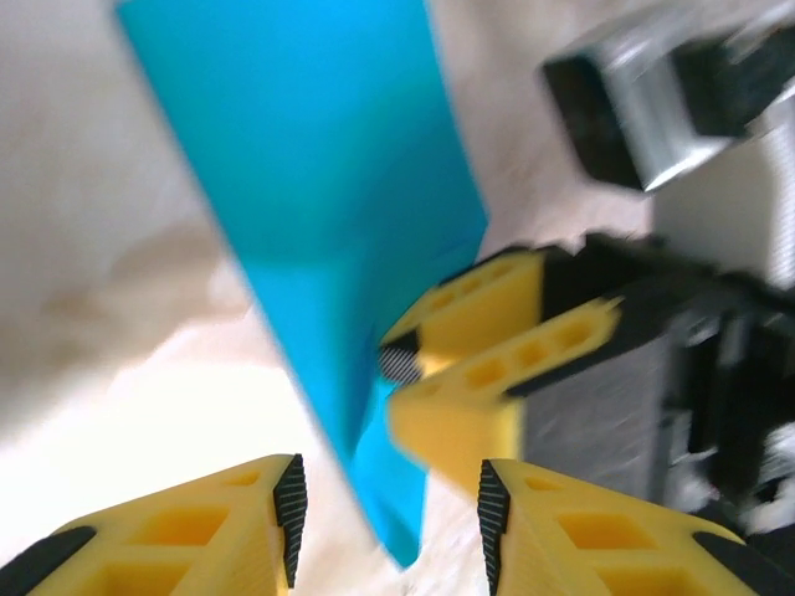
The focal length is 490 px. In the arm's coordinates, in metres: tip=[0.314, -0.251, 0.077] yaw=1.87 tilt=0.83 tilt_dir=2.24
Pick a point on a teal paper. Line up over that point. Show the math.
Teal paper: pixel (307, 108)
Spot straight below the gripper: (236, 394)
Offset right in the image ≈ 0.023 m
Offset up in the image ≈ 0.079 m
Image right, in the arm's axes = (cos(yaw), sin(yaw)) = (cos(1.87), sin(1.87)) = (-0.295, 0.956)
Image up, in the arm's axes = (-sin(yaw), cos(yaw)) = (-0.956, -0.295)
Move = offset right × image right + offset up × image up = 0.023 × (-0.295, 0.956) + 0.079 × (-0.956, -0.295) = (-0.082, -0.001) m
Goal = tip + move = (0.314, -0.251) + (-0.082, -0.001) = (0.232, -0.252) m
Distance to move = √((-0.082)² + (-0.001)²) = 0.082 m
Lined up before the move (within 0.02 m)? 0.082 ≥ 0.02, so no
